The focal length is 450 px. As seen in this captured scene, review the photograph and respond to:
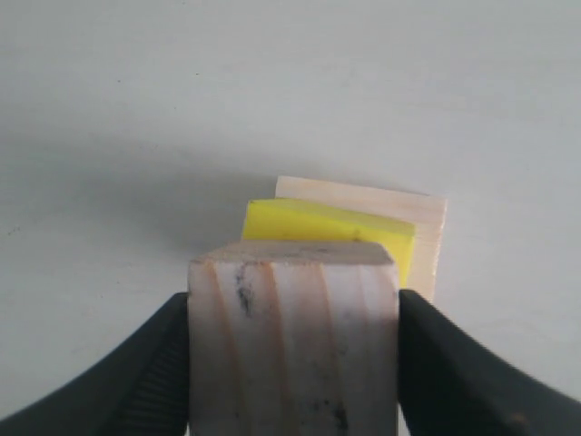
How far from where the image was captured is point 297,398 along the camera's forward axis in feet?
0.342

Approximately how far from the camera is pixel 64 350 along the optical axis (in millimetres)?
360

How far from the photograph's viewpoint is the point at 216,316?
10.5cm

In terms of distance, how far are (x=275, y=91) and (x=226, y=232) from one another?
0.344ft

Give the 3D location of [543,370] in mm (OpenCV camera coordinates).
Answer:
(150, 100, 267)

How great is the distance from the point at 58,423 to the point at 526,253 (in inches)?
10.58

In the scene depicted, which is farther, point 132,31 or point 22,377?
point 22,377

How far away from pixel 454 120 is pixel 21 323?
1.206 ft

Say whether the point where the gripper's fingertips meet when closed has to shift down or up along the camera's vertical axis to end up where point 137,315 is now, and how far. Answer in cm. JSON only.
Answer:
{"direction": "down", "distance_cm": 5.4}

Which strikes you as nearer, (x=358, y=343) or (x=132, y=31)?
(x=358, y=343)

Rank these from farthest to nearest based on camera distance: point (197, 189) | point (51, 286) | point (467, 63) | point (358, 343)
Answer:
point (51, 286) > point (197, 189) > point (467, 63) > point (358, 343)

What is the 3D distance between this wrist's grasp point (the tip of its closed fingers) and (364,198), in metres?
0.107

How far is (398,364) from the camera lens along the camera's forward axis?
0.354 ft

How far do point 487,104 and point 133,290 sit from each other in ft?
0.914

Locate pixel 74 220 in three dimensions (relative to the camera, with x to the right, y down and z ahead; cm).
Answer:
(-16.9, 1.6, 35.5)

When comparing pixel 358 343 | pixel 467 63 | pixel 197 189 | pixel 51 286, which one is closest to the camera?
pixel 358 343

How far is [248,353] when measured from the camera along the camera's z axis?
0.105 metres

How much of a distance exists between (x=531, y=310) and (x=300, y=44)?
0.726ft

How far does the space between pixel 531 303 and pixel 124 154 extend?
0.967ft

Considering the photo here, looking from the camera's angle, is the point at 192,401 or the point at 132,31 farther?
the point at 132,31

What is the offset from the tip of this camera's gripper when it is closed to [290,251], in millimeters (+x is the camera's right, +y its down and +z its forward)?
(-1, -19, 8)

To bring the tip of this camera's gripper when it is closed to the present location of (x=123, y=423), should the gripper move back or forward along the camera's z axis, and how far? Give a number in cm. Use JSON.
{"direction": "back", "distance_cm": 5.0}

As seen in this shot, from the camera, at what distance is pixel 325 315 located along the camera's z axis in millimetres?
103

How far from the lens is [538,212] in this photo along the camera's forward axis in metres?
0.266

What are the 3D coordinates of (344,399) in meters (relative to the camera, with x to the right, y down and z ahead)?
(0.013, 0.046, 0.103)

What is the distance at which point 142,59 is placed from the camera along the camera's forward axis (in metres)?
0.335

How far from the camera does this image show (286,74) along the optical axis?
306 millimetres
